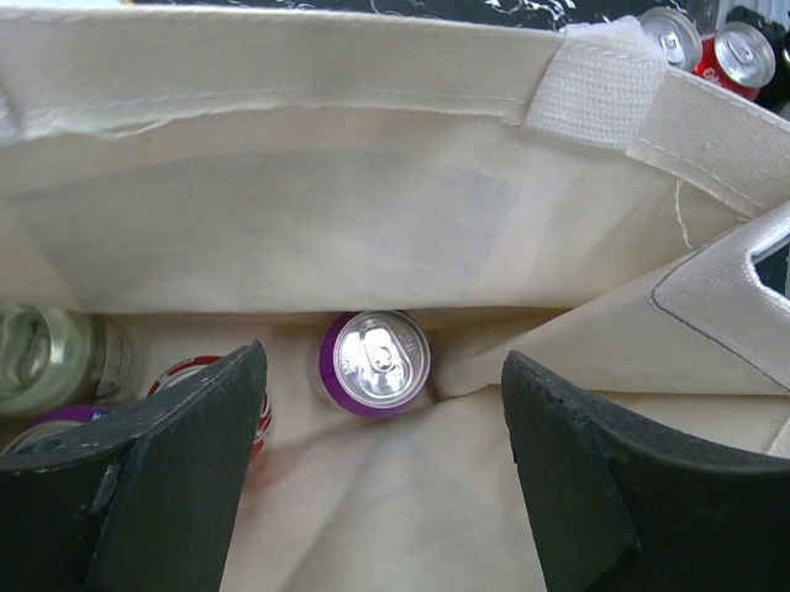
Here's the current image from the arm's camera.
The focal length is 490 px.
Estimate the straight-line distance from the gripper tips to the red can seen at (738, 62). Answer in a sentence.
Answer: The gap from the gripper tips to the red can seen at (738, 62) is around 15.5 in.
Quick sanity check: is the purple can seen at (374, 357) closer than 10 in to the end effector tips? (Y/N)
Answer: Y
